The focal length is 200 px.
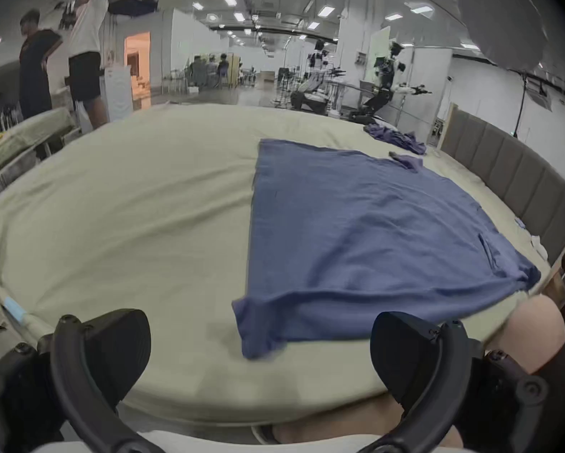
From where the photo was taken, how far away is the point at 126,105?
1.835 metres

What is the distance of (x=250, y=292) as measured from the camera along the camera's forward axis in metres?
0.177

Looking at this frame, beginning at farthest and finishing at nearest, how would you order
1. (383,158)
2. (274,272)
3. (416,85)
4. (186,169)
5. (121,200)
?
1. (416,85)
2. (383,158)
3. (186,169)
4. (121,200)
5. (274,272)

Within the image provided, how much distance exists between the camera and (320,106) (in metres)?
3.652

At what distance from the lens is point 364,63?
4.412 metres

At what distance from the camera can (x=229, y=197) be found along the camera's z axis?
279 mm

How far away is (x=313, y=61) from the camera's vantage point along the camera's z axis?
307.1 centimetres

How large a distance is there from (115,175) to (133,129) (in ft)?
1.216

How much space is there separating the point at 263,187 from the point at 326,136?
457 mm

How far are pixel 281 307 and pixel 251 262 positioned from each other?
5.8cm

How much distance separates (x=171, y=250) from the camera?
0.195 metres

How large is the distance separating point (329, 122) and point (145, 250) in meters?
0.927

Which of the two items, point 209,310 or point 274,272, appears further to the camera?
point 274,272

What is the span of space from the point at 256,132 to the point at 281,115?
1.203 ft

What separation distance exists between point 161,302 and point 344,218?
24.4 centimetres

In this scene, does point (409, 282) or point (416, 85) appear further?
point (416, 85)

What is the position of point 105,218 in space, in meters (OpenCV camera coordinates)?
(-0.237, -0.008, 0.204)

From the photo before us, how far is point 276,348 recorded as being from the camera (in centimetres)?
14.4

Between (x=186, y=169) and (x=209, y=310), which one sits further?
(x=186, y=169)

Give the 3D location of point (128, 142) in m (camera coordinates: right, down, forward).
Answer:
(-0.410, -0.223, 0.410)

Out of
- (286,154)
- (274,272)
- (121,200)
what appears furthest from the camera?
(286,154)

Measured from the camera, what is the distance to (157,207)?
0.240 meters

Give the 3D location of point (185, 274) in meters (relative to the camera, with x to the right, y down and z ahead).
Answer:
(-0.092, 0.047, 0.178)
